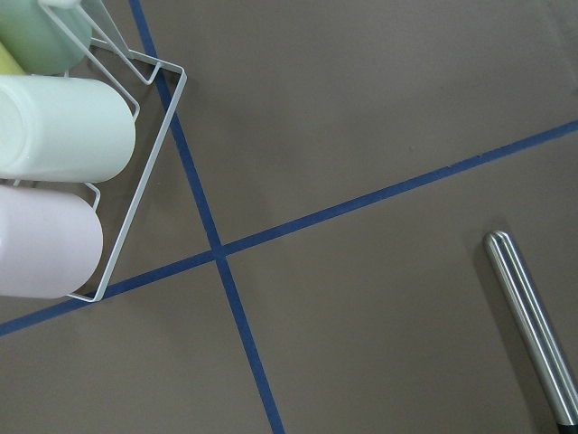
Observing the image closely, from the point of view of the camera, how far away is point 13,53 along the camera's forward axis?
0.286 metres

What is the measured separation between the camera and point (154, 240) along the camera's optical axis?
0.380 m

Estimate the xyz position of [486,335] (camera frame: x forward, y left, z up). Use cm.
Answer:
(38.1, -17.9, -10.6)

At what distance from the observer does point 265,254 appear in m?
0.383

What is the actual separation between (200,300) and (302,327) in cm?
9.4

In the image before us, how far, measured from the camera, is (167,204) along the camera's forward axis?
1.264 ft

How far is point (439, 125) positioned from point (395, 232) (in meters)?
0.116

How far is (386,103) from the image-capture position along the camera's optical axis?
41.0 cm

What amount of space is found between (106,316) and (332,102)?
286 mm

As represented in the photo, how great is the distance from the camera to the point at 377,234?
1.281 ft

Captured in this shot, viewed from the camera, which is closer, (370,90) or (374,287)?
(374,287)

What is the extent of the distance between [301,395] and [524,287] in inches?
8.66

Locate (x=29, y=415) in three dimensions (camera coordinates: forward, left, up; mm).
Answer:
(353, 220, -166)

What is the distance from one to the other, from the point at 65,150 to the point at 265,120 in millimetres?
195

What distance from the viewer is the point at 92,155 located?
0.271m

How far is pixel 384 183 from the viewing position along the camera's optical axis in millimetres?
398

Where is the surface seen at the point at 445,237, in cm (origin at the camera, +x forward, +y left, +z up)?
(39.3, -14.6, -1.7)

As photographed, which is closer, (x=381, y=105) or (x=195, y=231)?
(x=195, y=231)

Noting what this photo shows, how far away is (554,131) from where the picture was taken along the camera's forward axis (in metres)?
0.414

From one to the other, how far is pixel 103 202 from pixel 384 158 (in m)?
0.264
